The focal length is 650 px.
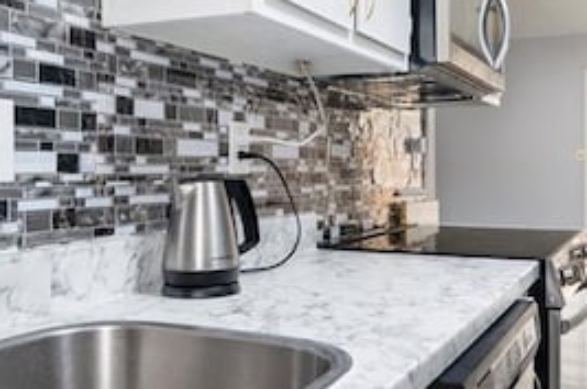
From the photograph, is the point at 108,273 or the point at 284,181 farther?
the point at 284,181

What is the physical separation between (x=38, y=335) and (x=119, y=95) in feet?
1.66

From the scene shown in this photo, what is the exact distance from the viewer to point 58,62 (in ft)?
3.82

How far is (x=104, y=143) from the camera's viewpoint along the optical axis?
1.27 meters

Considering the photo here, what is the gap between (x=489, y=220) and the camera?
21.3 ft

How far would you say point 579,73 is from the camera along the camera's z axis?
20.0ft

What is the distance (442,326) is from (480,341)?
0.14 meters

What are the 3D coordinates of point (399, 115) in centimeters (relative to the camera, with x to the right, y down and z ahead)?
(50, -37, 297)

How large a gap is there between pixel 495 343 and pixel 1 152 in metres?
0.87

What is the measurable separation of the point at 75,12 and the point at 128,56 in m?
0.15

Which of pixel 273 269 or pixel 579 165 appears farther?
pixel 579 165

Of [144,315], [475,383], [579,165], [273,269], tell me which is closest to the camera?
[475,383]

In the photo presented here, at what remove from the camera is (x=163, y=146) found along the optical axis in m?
1.42

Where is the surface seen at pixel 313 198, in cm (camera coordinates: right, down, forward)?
(7, 1, 211)

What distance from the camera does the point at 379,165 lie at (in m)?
2.72

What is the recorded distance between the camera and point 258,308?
117cm

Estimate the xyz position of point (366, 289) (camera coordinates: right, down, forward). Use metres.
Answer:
(0.15, 0.19, 1.34)

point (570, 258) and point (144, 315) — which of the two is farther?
point (570, 258)

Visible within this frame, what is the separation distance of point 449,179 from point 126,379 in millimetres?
5985

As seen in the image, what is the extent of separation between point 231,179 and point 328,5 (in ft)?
1.43

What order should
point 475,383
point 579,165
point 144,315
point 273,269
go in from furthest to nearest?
1. point 579,165
2. point 273,269
3. point 144,315
4. point 475,383

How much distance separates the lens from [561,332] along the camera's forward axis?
5.27 feet

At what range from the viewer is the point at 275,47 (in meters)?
1.47
